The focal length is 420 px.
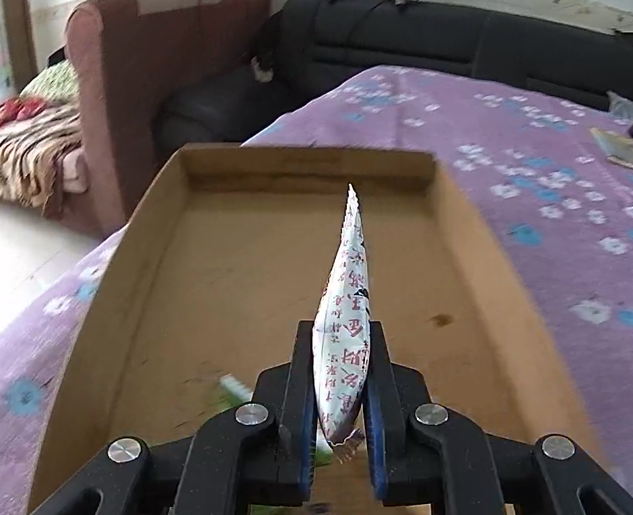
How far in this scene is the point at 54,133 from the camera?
1422 mm

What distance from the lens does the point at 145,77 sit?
1.15 metres

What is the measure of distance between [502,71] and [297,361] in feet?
4.87

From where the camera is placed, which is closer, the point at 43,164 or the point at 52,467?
the point at 52,467

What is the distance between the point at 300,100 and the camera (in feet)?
4.98

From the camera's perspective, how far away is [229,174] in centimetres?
30.7

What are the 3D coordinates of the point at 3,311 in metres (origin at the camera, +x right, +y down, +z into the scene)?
(-1.126, 0.216, 1.169)

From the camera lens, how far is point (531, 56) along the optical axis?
1.20 meters

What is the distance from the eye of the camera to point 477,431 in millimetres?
73

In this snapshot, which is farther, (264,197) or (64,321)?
(264,197)

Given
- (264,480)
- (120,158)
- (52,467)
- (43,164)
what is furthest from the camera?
(43,164)

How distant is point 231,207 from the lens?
298mm

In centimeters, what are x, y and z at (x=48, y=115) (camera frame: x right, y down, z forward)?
(-133.8, -66.6, 164.2)

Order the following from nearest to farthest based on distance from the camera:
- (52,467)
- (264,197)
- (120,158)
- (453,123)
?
(52,467)
(264,197)
(453,123)
(120,158)

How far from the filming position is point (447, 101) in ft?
1.77

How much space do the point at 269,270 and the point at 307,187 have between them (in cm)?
9.3

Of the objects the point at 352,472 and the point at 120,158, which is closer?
the point at 352,472

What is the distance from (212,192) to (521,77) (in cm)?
135.1

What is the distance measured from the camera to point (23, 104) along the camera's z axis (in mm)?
1745

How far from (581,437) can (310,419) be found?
11.9 cm

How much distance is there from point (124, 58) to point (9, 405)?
3.894 ft

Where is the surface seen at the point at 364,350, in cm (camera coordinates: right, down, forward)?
(1.1, 2.2, 9.5)

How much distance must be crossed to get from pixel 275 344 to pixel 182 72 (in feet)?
4.42
